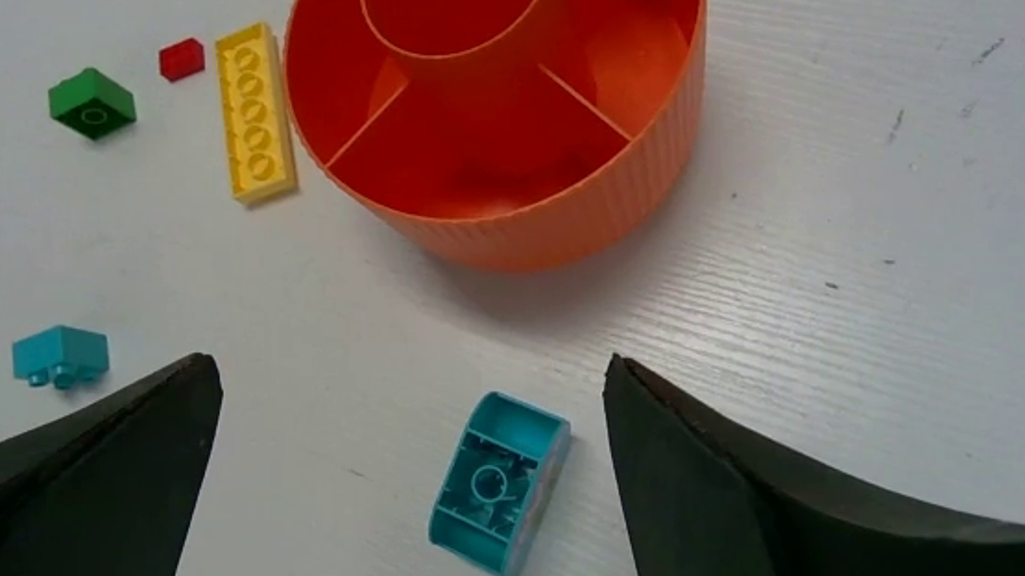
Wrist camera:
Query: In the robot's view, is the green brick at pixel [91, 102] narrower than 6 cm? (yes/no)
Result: yes
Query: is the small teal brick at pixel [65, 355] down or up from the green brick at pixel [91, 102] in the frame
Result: down
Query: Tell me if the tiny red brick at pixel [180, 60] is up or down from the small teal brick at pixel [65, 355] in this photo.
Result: up
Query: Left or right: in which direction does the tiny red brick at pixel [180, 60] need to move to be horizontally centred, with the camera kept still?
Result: right
